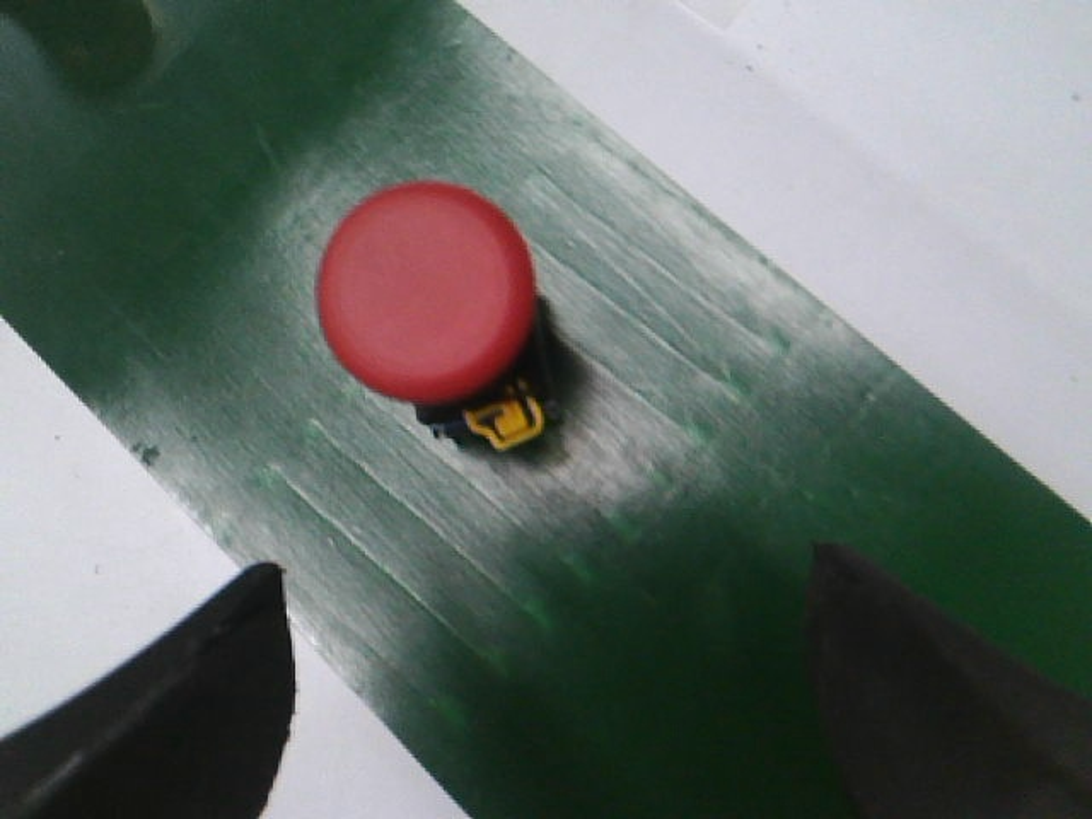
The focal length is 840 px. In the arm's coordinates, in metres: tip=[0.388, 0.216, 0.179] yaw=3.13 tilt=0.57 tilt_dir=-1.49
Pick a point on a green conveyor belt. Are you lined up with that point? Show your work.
Green conveyor belt: pixel (567, 615)
Where the gripper would land: (581, 599)
Offset right in the image ≈ -0.004 m
Offset up in the image ≈ -0.003 m
Image right, in the arm's axes = (cos(yaw), sin(yaw)) = (cos(3.13), sin(3.13)) = (-1.000, 0.012)
Image up, in the arm's axes = (-sin(yaw), cos(yaw)) = (-0.012, -1.000)
Move = offset right × image right + offset up × image up = -0.004 × (-1.000, 0.012) + (-0.003) × (-0.012, -1.000) = (0.004, 0.003) m
New position = tip + move = (0.388, 0.216) + (0.004, 0.003) = (0.392, 0.219) m
Length of the move = √(0.004² + 0.003²) = 0.005 m
Lined up (within 0.02 m)? 0.005 < 0.02, so yes
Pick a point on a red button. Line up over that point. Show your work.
Red button: pixel (427, 277)
Where the gripper would land: (581, 599)
Offset right in the image ≈ -0.023 m
Offset up in the image ≈ 0.056 m
Image right, in the arm's axes = (cos(yaw), sin(yaw)) = (cos(3.13), sin(3.13)) = (-1.000, 0.012)
Image up, in the arm's axes = (-sin(yaw), cos(yaw)) = (-0.012, -1.000)
Move = offset right × image right + offset up × image up = -0.023 × (-1.000, 0.012) + 0.056 × (-0.012, -1.000) = (0.022, -0.056) m
New position = tip + move = (0.388, 0.216) + (0.022, -0.056) = (0.410, 0.160) m
Length of the move = √(0.022² + (-0.056)²) = 0.060 m
Lined up before moving (within 0.02 m)? 0.060 ≥ 0.02, so no
